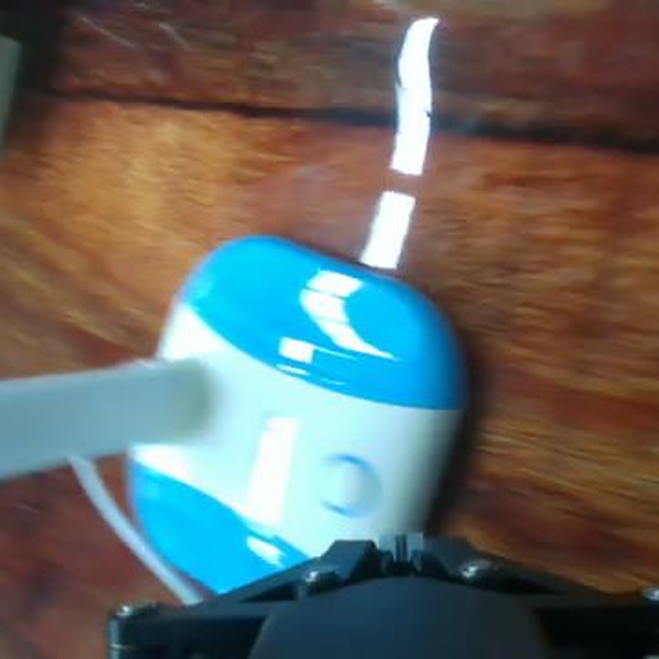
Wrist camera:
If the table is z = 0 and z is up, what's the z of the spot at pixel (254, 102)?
0 millimeters
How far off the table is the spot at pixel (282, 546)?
33 millimeters
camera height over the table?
333 millimeters
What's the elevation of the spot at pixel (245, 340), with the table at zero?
33 millimeters
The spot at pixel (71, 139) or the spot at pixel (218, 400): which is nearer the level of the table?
The spot at pixel (71, 139)
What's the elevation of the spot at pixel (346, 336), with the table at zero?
29 millimeters
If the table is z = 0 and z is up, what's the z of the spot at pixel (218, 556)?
29 millimeters
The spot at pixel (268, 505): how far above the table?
35 millimeters
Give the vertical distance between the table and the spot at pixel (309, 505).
34 millimeters
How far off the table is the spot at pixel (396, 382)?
29 millimeters
